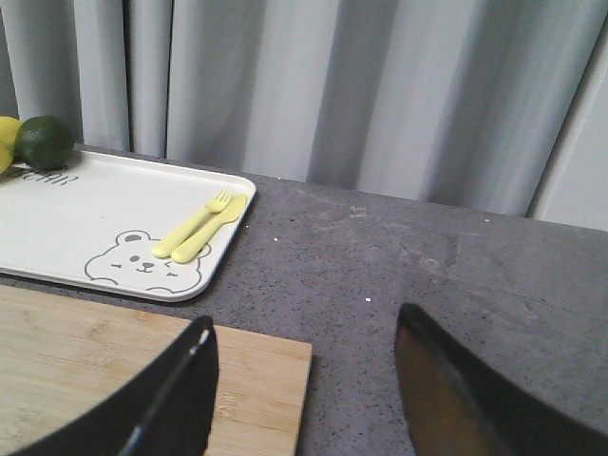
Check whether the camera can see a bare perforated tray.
no
Does this frame include the tray?
yes
